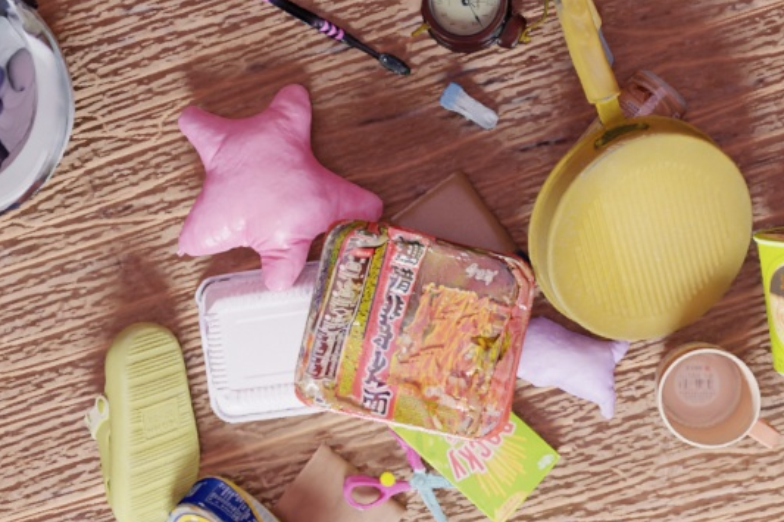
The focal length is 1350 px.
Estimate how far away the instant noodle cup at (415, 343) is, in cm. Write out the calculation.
Edges: (309, 308), (521, 353)
Physical span ≈ 18.5 cm
Span in pixels = √((521 − 309)² + (353 − 308)²) = 217 px
Distance from the camera = focal length × physical span ÷ span in pixels = 1350 × 18.5 ÷ 217 = 115.1 cm
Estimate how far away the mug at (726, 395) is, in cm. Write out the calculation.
Edges: (667, 357), (779, 445)
Physical span ≈ 12.3 cm
Span in pixels = √((779 − 667)² + (445 − 357)²) = 142 px
Distance from the camera = focal length × physical span ÷ span in pixels = 1350 × 12.3 ÷ 142 = 116.9 cm
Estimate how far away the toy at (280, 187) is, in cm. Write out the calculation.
Edges: (281, 88), (280, 290)
Physical span ≈ 18.1 cm
Span in pixels = √((281 − 280)² + (290 − 88)²) = 202 px
Distance from the camera = focal length × physical span ÷ span in pixels = 1350 × 18.1 ÷ 202 = 121.0 cm
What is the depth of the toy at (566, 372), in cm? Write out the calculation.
Edges: (518, 362), (615, 393)
Physical span ≈ 9.1 cm
Span in pixels = √((615 − 518)² + (393 − 362)²) = 102 px
Distance from the camera = focal length × physical span ÷ span in pixels = 1350 × 9.1 ÷ 102 = 120.4 cm
